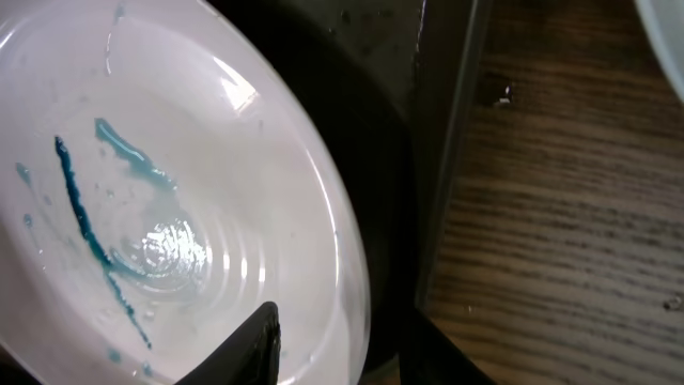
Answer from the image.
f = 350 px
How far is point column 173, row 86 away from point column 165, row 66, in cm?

0.6 cm.

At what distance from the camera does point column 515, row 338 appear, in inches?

4.4 in.

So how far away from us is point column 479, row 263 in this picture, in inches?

4.2 in.

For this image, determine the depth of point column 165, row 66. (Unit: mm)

101 mm.

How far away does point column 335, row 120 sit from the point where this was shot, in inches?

4.0 in.

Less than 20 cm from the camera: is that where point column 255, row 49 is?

Yes.

